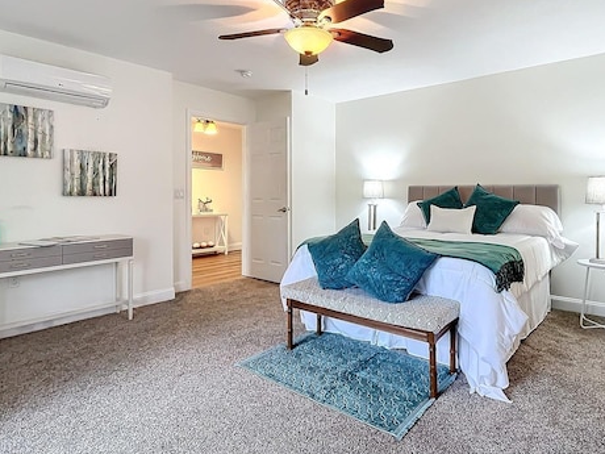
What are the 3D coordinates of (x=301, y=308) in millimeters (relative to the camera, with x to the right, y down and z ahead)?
(11, 600, 2864)

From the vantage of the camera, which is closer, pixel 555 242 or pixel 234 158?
pixel 555 242

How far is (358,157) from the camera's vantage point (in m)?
5.55

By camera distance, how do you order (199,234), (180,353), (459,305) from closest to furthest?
1. (459,305)
2. (180,353)
3. (199,234)

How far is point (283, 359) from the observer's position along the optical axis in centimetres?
282

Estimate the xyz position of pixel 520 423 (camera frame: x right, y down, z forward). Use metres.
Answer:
(1.15, 1.03, 1.92)

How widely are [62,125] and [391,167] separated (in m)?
3.79

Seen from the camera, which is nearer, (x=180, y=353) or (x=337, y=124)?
(x=180, y=353)

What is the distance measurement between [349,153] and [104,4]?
141 inches

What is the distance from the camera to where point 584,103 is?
137 inches

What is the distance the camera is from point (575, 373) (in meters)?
2.40

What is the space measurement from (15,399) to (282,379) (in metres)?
1.56

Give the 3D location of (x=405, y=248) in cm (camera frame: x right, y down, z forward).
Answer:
(72, 14, 252)

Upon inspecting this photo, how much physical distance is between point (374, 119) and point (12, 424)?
4.77 meters

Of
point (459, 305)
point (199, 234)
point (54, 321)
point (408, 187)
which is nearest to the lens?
point (459, 305)

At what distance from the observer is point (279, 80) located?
4666mm

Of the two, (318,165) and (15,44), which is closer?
(15,44)

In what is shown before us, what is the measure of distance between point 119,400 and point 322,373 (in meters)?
1.22

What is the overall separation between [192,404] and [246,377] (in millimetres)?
392

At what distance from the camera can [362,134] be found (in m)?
5.47

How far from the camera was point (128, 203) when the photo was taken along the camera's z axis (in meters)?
4.32

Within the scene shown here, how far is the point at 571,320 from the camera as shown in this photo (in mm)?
3412

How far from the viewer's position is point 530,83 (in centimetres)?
381
